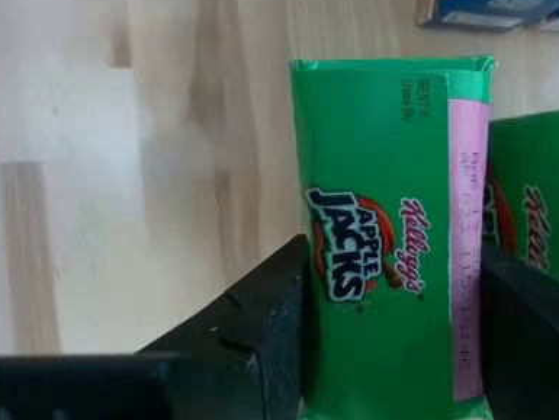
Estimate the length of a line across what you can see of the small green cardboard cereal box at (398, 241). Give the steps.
Real size: about 3.1 cm
Edges: (311, 244), (479, 240)
Apparent size = sqrt((479 - 311)^2 + (244 - 240)^2) = 168 px
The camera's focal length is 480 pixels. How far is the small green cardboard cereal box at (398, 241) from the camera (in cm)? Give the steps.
Depth = focal length * real size / apparent size = 480 * 3.1 / 168 = 8.9 cm
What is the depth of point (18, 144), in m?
0.225
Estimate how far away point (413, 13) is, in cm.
22.1
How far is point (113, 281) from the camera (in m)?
0.238
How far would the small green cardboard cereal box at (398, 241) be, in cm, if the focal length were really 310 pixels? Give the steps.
Depth = focal length * real size / apparent size = 310 * 3.1 / 168 = 5.7 cm
